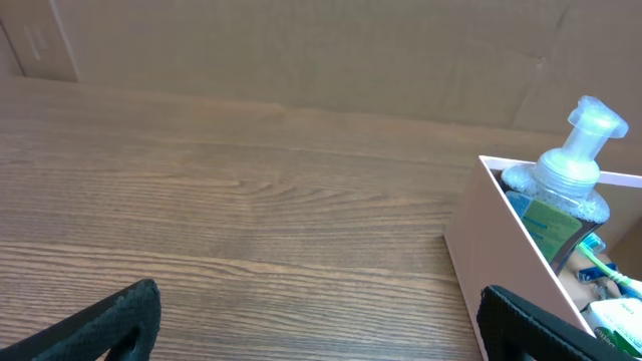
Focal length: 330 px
<question>How far must the fingertips go to be at the box at x=498, y=259 in m?</question>
<answer>0.206</answer>
<question>What's the horizontal offset of the bottle at x=560, y=209 from the tool tip in this view in m? Use signs: + is right.</question>
<answer>0.190</answer>
<question>What's the range from the camera to the bottle at x=560, y=209 in m?</question>
<answer>0.256</answer>
